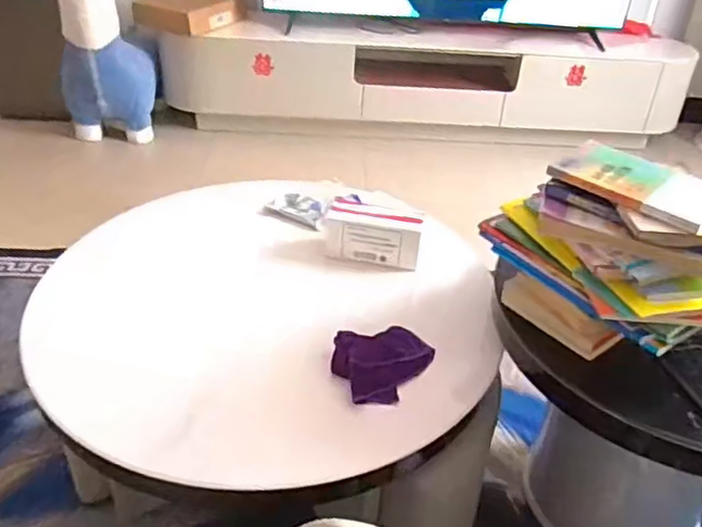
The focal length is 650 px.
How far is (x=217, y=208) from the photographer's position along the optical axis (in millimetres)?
1362

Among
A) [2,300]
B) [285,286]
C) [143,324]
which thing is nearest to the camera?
[143,324]

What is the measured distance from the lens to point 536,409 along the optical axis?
4.767ft

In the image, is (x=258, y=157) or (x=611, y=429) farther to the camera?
(x=258, y=157)

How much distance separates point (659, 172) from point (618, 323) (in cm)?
22.1

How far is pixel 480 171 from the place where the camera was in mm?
2581

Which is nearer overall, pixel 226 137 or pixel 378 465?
pixel 378 465

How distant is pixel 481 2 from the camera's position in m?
2.47

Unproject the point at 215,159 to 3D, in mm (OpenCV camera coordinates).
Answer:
(-556, -429, 2681)

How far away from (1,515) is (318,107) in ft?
5.75

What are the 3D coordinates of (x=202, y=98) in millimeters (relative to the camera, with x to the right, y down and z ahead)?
(-581, -646, 2544)

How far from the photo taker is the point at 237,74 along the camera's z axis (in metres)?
2.44

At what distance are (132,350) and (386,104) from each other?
5.901 feet

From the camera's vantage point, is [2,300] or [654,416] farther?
[2,300]

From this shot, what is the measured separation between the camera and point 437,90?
100.10 inches

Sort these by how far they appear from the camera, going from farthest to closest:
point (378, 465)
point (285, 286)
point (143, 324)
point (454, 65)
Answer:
1. point (454, 65)
2. point (285, 286)
3. point (143, 324)
4. point (378, 465)

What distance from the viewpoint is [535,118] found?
2530mm

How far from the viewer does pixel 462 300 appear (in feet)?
3.84

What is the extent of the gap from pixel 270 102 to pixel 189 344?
1.64m

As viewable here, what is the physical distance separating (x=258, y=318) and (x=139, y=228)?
13.02 inches

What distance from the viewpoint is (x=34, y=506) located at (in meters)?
1.25

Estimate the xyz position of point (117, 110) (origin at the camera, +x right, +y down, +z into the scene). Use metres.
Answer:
(-0.875, -0.576, 2.455)

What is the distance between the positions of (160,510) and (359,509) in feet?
1.29
